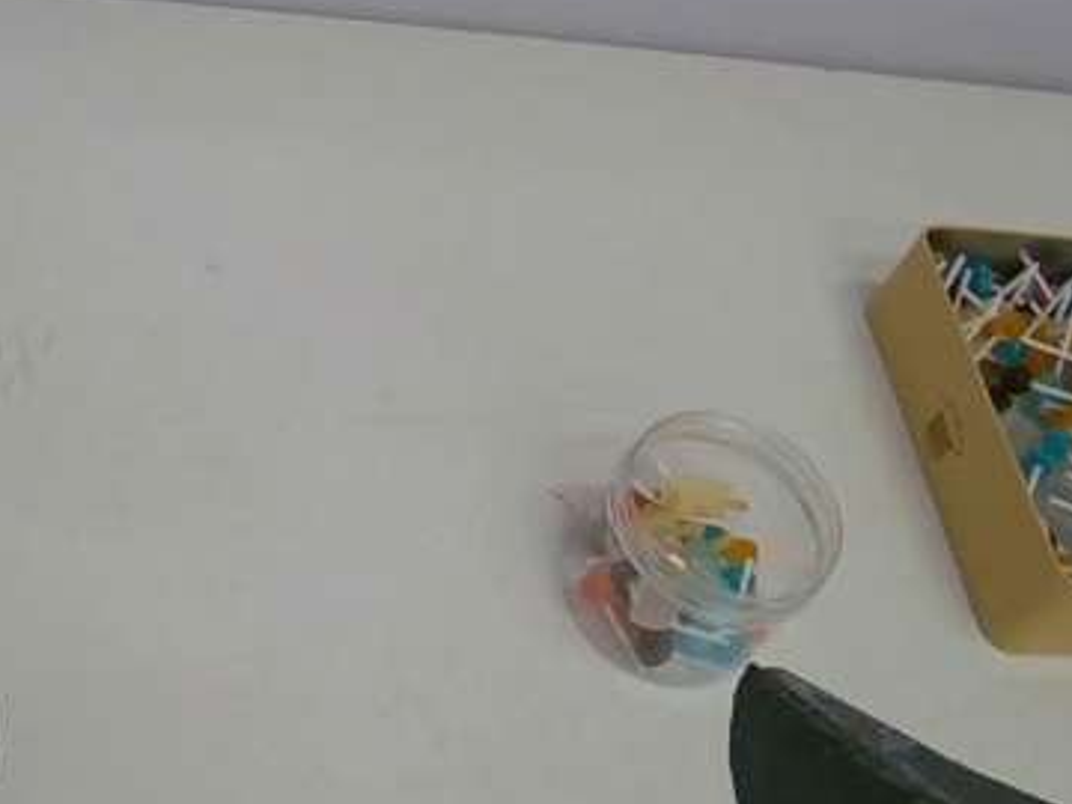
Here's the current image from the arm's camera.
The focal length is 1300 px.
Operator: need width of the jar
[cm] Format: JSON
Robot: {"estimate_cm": 7.5}
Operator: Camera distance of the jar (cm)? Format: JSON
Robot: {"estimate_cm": 45.8}
